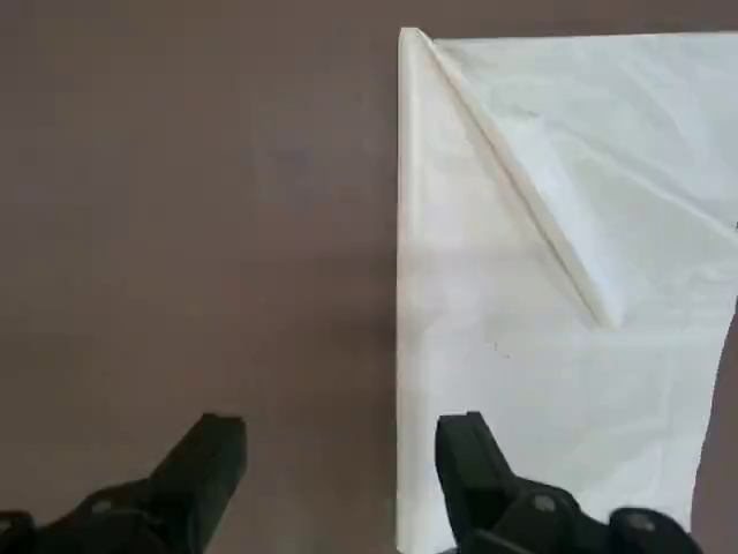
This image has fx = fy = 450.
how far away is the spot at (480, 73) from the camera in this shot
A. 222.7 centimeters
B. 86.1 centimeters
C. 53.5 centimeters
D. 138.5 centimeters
C.
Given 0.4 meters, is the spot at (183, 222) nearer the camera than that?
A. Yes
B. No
B.
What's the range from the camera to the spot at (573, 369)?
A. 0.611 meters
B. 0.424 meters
A.
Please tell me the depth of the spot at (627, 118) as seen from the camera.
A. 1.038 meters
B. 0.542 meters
B.
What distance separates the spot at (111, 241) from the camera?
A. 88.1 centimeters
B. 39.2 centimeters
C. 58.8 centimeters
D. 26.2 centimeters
C.
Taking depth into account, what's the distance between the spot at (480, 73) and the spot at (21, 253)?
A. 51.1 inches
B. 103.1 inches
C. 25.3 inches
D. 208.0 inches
C.
